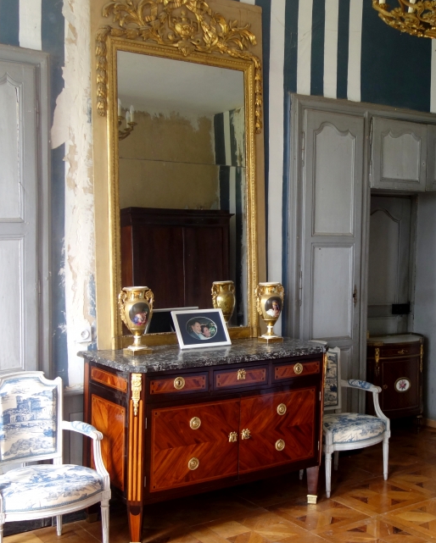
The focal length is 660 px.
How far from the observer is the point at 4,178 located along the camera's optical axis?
12.0 ft

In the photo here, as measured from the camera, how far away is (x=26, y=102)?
370cm

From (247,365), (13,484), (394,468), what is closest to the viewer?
(13,484)

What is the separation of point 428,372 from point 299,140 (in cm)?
261

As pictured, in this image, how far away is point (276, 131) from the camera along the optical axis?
4759 millimetres

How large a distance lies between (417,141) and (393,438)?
2508 millimetres

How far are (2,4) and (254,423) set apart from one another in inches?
109

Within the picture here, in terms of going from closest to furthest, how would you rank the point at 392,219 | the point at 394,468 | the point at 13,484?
1. the point at 13,484
2. the point at 394,468
3. the point at 392,219

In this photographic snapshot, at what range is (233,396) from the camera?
12.5 ft

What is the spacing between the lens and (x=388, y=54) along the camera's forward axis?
17.5 feet

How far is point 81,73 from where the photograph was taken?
3.92m

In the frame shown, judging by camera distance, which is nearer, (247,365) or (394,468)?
(247,365)

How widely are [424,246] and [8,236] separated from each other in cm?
389

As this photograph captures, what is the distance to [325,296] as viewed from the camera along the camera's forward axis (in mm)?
5026

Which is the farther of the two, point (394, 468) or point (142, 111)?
point (394, 468)

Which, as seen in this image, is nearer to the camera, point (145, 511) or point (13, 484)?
point (13, 484)

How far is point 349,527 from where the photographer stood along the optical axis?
3.82 meters

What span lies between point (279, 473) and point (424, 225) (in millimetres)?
3023

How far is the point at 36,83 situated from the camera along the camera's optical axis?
3.74 m

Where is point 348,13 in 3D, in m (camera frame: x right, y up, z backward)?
(1.00, 1.98, -5.07)

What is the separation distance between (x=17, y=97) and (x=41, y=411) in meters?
1.75

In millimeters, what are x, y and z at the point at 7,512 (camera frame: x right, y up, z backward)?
(-995, -1141, -3118)

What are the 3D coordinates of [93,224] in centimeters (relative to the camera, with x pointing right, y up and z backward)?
(-75, 28, -398)
